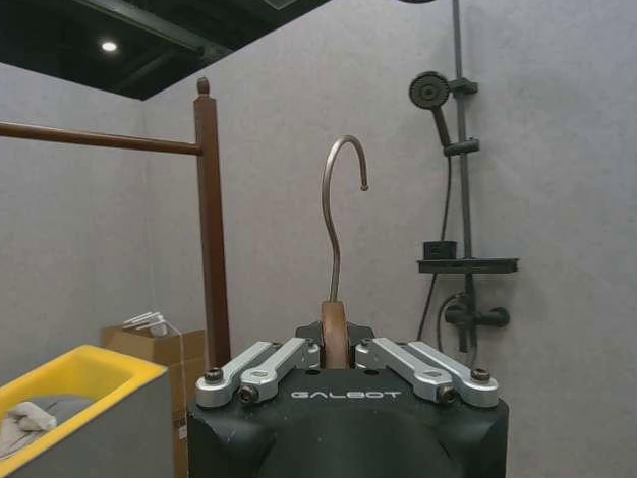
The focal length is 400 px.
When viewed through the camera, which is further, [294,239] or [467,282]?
[294,239]

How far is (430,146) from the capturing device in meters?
1.377

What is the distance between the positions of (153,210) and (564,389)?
2.131m

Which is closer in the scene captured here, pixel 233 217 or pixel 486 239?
pixel 486 239

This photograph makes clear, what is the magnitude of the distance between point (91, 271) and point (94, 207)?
33.0cm

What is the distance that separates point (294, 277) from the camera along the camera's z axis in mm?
1783

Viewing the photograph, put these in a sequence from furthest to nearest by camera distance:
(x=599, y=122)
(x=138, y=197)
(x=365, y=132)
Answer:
(x=138, y=197) > (x=365, y=132) > (x=599, y=122)

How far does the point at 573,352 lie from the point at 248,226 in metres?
1.412

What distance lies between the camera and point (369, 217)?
1.534 m

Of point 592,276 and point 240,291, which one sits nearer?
point 592,276

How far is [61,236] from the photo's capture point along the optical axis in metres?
1.989

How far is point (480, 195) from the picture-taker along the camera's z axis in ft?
4.187

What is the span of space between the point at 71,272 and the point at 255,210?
1.000 m

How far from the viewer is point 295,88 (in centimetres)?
177.5

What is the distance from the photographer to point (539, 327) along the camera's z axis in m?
1.175

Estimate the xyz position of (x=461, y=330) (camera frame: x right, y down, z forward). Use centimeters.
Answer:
(42.6, 27.2, 119.3)

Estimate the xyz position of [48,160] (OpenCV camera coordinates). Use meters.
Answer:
(-1.352, -0.395, 1.974)

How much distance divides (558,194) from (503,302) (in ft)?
1.164

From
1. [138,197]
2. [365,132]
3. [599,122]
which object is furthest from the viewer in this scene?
[138,197]

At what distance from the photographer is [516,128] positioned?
1.209m

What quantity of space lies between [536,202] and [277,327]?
1192mm

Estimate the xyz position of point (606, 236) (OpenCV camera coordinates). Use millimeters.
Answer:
(773, -7, 1075)

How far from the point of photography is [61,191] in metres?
1.998
